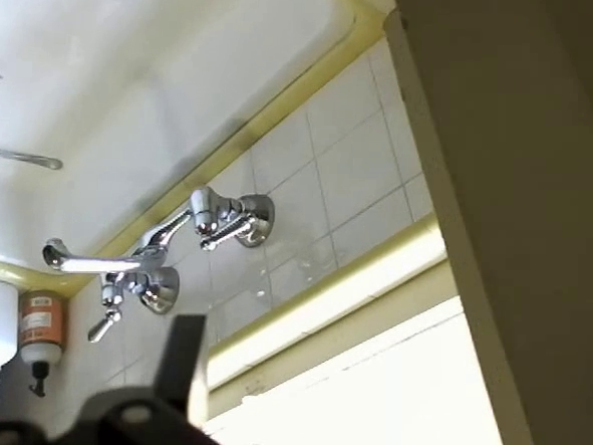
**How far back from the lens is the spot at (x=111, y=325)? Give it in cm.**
Depth: 108.9 centimetres.

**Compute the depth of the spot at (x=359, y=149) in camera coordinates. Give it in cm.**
That's 84.9 centimetres.

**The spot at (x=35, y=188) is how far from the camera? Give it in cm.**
That's 112.1 centimetres.

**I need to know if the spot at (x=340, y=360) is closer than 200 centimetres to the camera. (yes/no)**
yes

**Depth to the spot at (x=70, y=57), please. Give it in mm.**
It's roughly 923 millimetres from the lens.

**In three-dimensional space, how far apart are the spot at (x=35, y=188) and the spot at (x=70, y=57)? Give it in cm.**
I get 27.7 centimetres.

